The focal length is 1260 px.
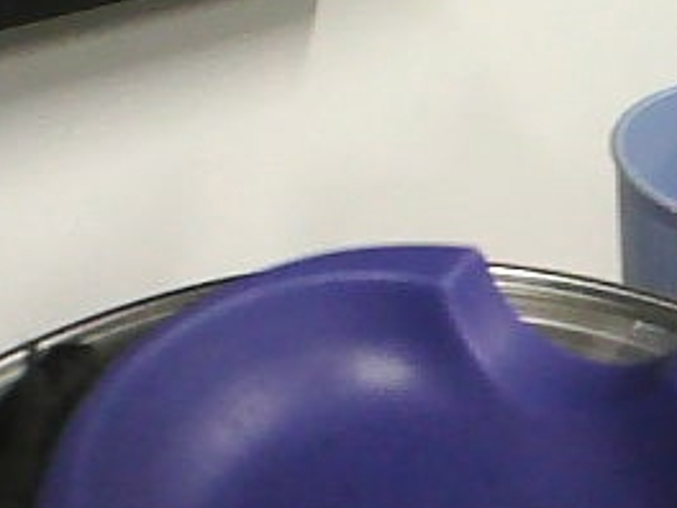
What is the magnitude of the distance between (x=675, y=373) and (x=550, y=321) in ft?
0.230

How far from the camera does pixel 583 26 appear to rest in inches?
28.47

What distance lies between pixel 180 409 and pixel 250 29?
0.490 metres

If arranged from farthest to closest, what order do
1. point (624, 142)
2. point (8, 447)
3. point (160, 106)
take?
point (160, 106) > point (624, 142) > point (8, 447)

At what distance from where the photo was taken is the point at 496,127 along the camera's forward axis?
696 mm

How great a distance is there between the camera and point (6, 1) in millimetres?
420

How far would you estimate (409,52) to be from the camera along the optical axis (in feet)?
2.087

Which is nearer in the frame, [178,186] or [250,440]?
[250,440]

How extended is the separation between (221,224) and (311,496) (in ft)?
1.651

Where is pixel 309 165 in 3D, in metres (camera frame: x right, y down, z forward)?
(-0.014, -0.043, 0.616)

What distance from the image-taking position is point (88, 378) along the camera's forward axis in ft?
0.323

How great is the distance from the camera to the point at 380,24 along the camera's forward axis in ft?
2.032

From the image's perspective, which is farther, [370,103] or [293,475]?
[370,103]

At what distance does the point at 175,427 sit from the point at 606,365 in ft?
0.104

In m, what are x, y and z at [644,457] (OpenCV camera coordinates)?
(0.021, 0.014, 0.090)

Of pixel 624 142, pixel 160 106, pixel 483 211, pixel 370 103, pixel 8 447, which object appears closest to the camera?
pixel 8 447

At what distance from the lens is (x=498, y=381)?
0.096 metres

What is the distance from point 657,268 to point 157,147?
0.289 meters

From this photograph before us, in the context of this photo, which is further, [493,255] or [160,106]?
[493,255]

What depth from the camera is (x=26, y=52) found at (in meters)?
0.503

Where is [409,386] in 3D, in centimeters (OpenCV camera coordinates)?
(0.5, 1.0, 9.7)

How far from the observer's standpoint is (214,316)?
0.098m

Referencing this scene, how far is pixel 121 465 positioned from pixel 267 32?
50.2 cm
